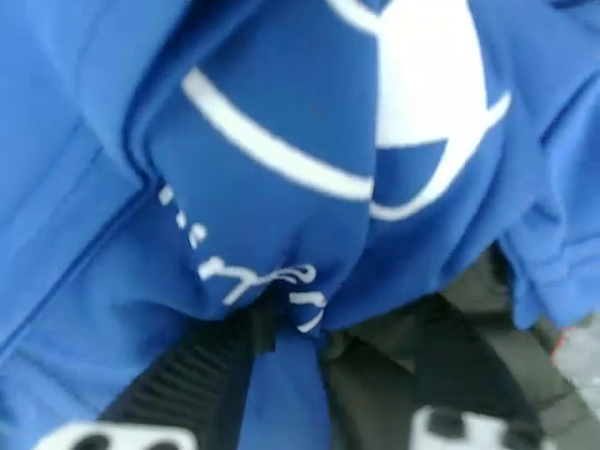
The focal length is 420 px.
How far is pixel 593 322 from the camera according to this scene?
6.37 inches

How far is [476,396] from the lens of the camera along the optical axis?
8.4cm

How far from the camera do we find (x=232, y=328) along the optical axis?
10.8 cm

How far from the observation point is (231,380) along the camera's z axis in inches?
3.65

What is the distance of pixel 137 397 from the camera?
3.35 inches

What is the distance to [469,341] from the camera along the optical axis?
100mm

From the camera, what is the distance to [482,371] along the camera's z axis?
9.0 centimetres

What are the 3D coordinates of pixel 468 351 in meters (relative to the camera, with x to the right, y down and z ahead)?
(0.039, 0.029, 0.097)

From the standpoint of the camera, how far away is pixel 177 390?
0.09 metres

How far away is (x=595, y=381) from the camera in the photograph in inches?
6.65
